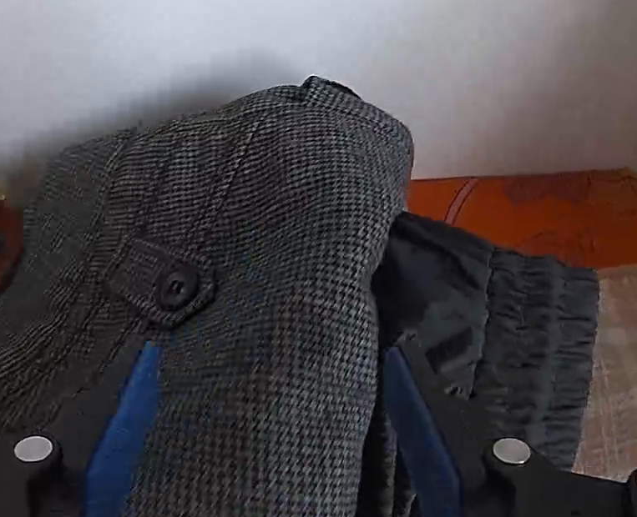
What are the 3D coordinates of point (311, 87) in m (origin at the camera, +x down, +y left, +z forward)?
(-0.073, 0.002, 0.214)

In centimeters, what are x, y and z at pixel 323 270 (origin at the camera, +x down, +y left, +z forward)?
(0.4, -0.2, 15.6)

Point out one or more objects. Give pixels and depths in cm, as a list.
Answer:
- dark garment [515,328]: 18.4 cm

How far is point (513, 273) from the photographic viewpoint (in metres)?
0.197

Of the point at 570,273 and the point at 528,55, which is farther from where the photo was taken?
the point at 528,55

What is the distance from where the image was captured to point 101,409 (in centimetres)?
8.4

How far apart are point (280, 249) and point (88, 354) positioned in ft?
0.296

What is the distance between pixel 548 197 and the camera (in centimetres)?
32.3

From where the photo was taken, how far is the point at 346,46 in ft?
0.847

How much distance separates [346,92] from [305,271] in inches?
4.07

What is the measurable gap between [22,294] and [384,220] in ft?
0.566

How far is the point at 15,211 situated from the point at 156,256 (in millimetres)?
237

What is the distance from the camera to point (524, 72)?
0.872 feet

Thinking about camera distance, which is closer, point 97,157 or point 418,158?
point 97,157

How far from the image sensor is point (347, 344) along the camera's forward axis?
0.496 ft

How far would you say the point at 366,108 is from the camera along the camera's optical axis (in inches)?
8.47

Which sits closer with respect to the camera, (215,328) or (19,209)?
(215,328)

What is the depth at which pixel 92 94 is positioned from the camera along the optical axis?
0.278 metres
